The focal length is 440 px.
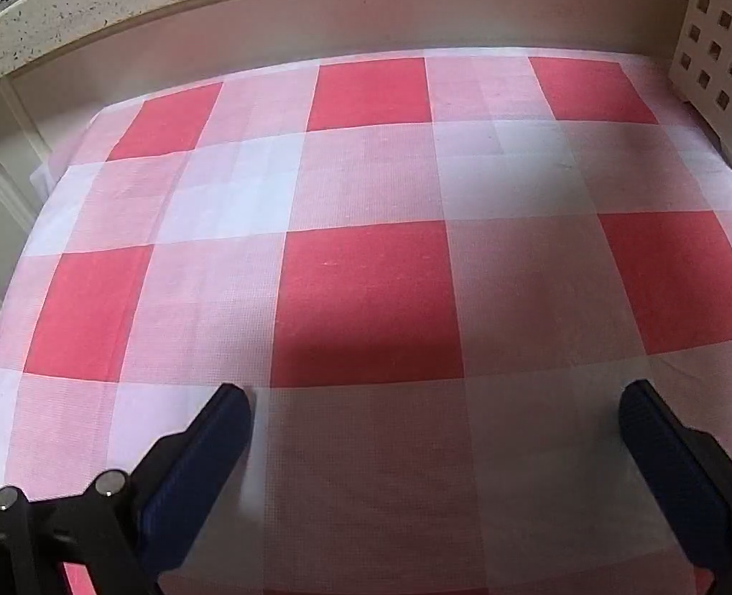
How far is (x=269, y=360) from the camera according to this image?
0.427 ft

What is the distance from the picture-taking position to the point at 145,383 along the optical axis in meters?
0.13

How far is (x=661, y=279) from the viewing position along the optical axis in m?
0.13

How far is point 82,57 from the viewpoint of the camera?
201 mm

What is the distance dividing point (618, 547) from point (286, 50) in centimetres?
26.0

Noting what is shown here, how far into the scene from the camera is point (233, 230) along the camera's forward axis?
160 mm

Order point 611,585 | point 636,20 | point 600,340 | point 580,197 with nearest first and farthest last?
point 611,585, point 600,340, point 580,197, point 636,20

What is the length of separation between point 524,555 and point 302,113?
0.19 meters

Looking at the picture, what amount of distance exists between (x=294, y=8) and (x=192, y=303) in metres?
0.15

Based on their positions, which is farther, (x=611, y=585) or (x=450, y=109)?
(x=450, y=109)

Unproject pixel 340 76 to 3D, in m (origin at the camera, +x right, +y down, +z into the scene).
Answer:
(-0.016, -0.112, 0.207)

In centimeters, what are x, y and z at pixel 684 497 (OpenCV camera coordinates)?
(6.2, 4.2, 6.6)

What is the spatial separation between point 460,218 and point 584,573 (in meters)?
0.12

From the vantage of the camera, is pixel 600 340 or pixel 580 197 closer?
pixel 600 340

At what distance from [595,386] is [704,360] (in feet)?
0.13

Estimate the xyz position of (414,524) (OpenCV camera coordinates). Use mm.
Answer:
(10, 57, 101)

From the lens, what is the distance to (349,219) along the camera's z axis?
6.10 inches

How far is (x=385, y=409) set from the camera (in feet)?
0.39

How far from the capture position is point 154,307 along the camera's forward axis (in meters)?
0.15

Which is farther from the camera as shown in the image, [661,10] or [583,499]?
[661,10]

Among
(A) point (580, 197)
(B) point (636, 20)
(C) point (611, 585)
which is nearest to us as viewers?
(C) point (611, 585)

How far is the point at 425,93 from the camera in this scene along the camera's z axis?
0.628 ft

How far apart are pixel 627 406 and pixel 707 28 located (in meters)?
0.19
